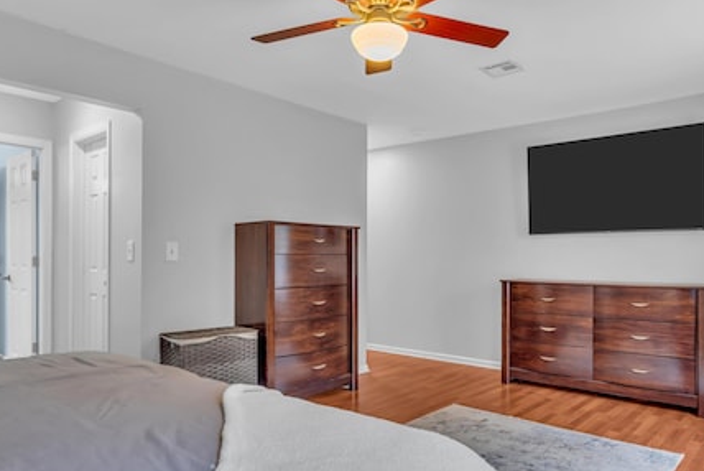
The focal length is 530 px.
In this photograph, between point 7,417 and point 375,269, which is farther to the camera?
point 375,269

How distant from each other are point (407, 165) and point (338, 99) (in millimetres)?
1744

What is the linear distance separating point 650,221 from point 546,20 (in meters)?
2.06

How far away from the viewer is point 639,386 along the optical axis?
358 centimetres

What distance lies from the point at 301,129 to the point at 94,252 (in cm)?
178

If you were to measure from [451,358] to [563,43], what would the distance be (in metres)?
3.17

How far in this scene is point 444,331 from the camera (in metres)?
5.24

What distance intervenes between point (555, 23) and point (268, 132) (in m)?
2.14

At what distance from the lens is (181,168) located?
349cm

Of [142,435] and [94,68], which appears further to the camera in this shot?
[94,68]

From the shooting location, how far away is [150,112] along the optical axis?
3.36 m

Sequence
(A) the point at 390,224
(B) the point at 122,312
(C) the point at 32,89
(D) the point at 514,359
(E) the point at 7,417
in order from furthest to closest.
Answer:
(A) the point at 390,224, (D) the point at 514,359, (B) the point at 122,312, (C) the point at 32,89, (E) the point at 7,417

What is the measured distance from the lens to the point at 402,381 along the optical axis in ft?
14.4

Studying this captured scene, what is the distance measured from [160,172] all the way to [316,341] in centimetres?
154

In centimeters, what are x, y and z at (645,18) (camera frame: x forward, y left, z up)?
(261, -146, 107)

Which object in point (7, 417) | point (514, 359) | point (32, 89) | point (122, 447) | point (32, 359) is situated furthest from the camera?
point (514, 359)

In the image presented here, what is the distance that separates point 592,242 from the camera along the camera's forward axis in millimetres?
4319

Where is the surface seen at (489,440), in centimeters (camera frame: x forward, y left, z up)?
(292, -78, -116)

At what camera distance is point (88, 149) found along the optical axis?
165 inches

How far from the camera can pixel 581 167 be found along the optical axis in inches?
171

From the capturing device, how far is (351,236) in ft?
13.7

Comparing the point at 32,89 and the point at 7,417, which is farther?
the point at 32,89

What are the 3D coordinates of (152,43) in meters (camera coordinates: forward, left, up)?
(3.12, 1.11, 1.06)
